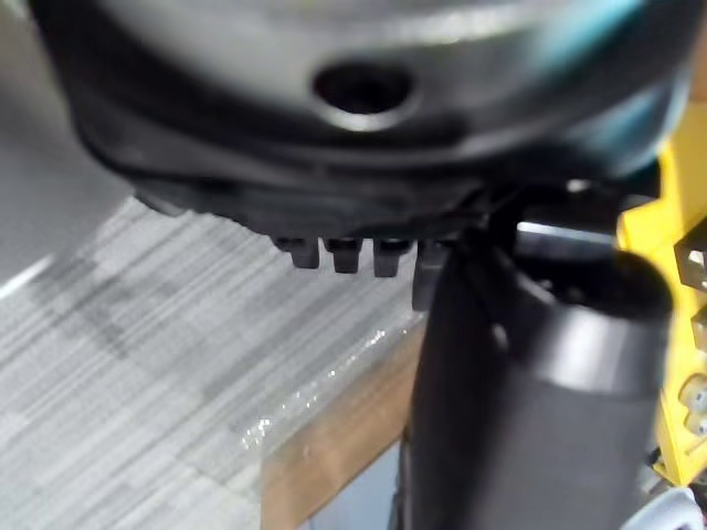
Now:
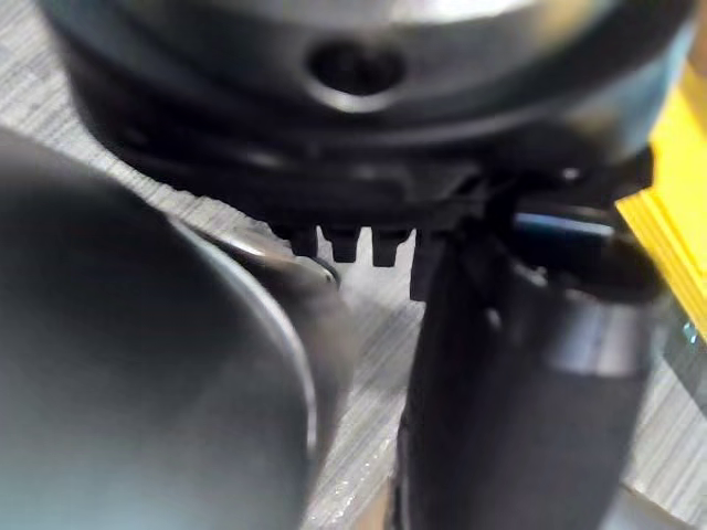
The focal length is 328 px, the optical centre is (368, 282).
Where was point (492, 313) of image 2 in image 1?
on the gripper
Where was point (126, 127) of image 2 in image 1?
on the gripper
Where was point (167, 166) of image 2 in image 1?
on the gripper
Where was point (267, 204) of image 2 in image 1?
on the gripper
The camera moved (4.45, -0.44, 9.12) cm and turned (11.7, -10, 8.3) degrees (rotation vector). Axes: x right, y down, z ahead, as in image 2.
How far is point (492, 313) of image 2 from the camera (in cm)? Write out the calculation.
Same point in image 1: it moves with the camera, so can't triangulate
Depth by eye: about 4.6 cm
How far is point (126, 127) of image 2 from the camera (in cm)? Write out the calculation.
Same point in image 1: it moves with the camera, so can't triangulate
Depth by eye: about 4.8 cm
